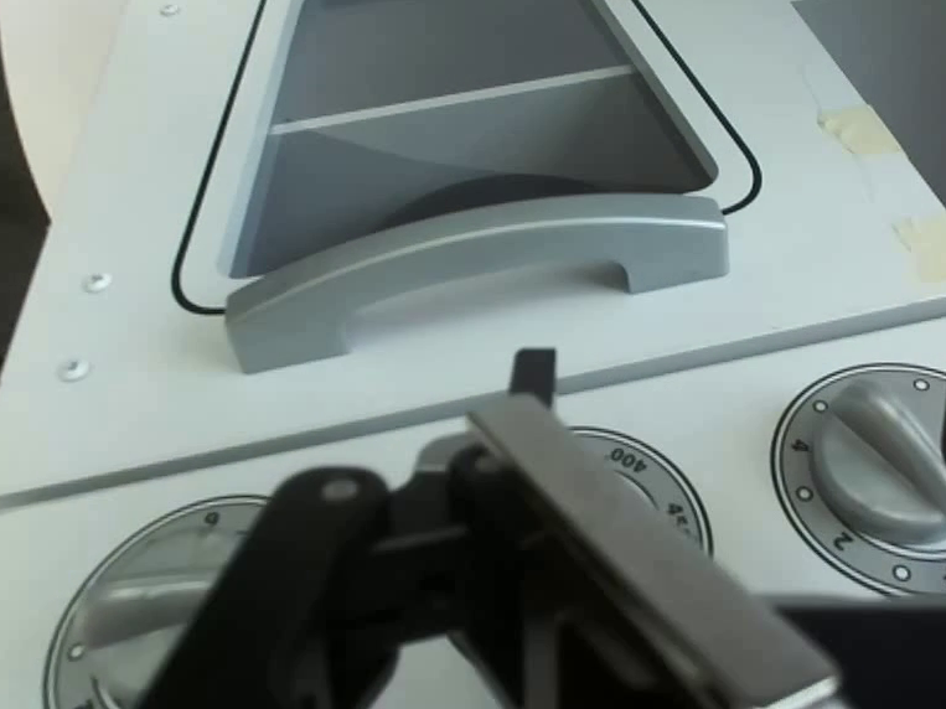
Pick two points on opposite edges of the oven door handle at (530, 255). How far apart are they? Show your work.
Real span ~ 12.1 cm
Opposite edges: (224, 319), (723, 216)
Span in pixels = sqrt((723 - 224)**2 + (319 - 216)**2) = 510 px
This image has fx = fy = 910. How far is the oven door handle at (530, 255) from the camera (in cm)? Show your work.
Distance from the camera = focal length * real span / span in pixels = 910 * 12.1 / 510 = 21.6 cm
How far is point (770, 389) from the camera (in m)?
0.209
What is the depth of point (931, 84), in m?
0.390
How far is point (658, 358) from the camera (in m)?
0.216
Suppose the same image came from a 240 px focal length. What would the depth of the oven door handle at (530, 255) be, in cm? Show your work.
Distance from the camera = focal length * real span / span in pixels = 240 * 12.1 / 510 = 5.7 cm
